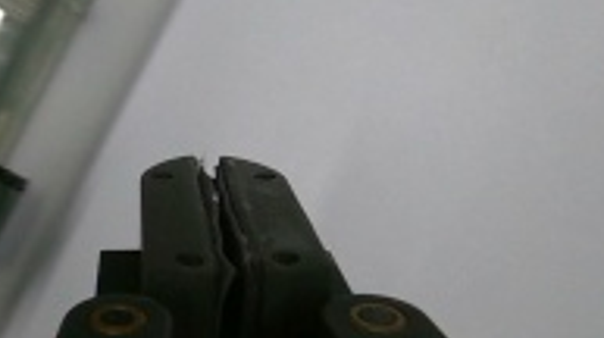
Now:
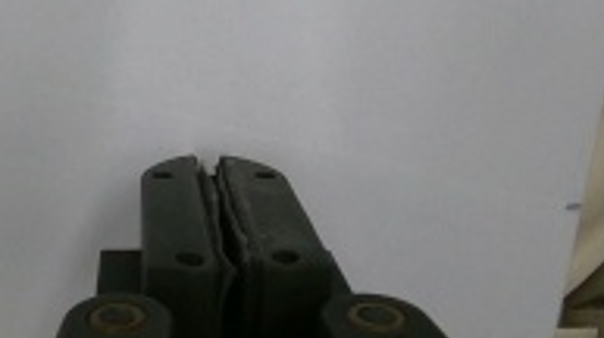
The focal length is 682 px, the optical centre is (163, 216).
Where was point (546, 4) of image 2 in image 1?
out of view
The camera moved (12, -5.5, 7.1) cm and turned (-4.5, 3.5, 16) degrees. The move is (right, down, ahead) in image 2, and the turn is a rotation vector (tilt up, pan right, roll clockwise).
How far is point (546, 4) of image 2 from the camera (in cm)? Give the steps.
Match in image 1: out of view, so can't triangulate
Depth ≈ 11.4 cm
